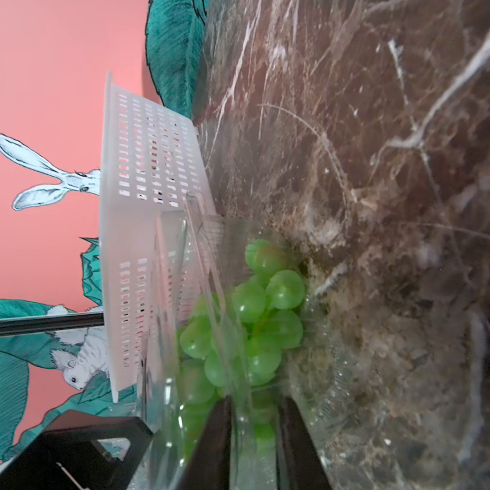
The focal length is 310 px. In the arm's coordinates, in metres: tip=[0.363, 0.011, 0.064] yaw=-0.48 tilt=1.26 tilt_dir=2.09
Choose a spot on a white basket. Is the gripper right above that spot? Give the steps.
White basket: pixel (153, 168)
Spot straight below the gripper: (390, 388)
Offset right in the image ≈ -0.218 m
Offset up in the image ≈ 0.124 m
Image right, in the arm's axes = (cos(yaw), sin(yaw)) = (cos(-0.48), sin(-0.48)) = (0.887, -0.462)
Image up, in the arm's axes = (-sin(yaw), cos(yaw)) = (0.462, 0.887)
Move = offset right * image right + offset up * image up = -0.218 * (0.887, -0.462) + 0.124 * (0.462, 0.887) = (-0.136, 0.211) m
Goal = tip + move = (0.363, 0.011) + (-0.136, 0.211) = (0.227, 0.222) m
Length of the move = sqrt((-0.136)^2 + 0.211^2) = 0.251 m
Lined up (within 0.02 m)? 0.251 >= 0.02, so no
